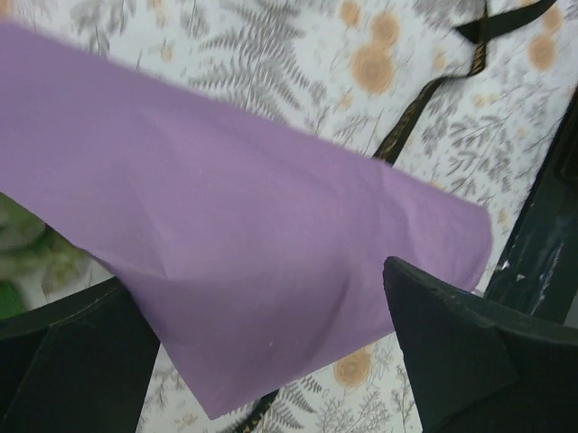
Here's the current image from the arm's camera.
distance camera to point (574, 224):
0.424 m
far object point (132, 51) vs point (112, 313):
Point (132, 51)
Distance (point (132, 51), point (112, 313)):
0.251 m
